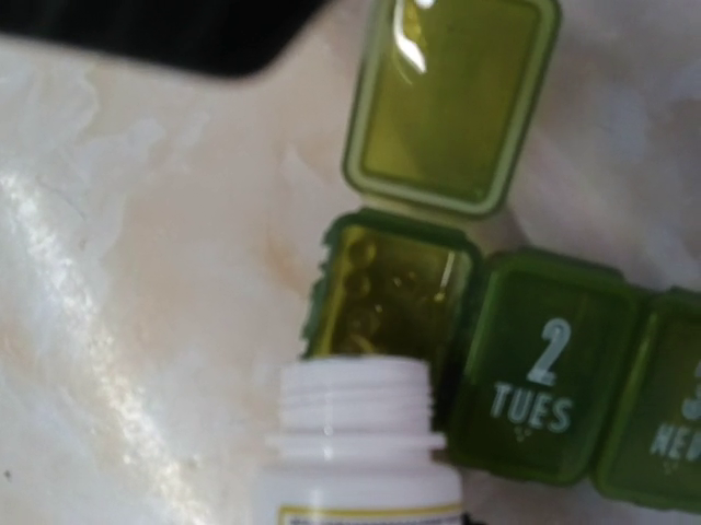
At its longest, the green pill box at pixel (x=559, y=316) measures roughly 1.6in.
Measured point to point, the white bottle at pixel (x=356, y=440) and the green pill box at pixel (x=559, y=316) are 1.7in apart.
